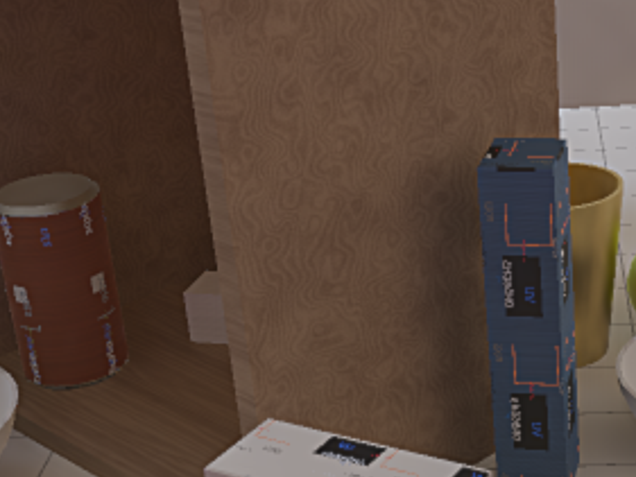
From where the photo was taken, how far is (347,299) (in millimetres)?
729

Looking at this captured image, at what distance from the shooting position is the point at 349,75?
0.698m

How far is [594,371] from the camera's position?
91.1 centimetres

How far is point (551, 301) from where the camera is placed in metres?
0.734

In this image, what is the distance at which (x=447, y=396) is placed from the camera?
79.6 cm

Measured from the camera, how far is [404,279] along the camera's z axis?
0.753 meters

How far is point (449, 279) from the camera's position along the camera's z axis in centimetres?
77.6

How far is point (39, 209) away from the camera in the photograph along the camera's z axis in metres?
0.889

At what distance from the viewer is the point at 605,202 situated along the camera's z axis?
0.872 m
